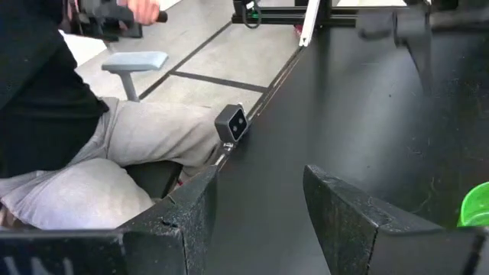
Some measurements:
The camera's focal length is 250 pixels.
Input: How far is the green bowl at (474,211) from my fingertips?
Output: It's 0.271 m.
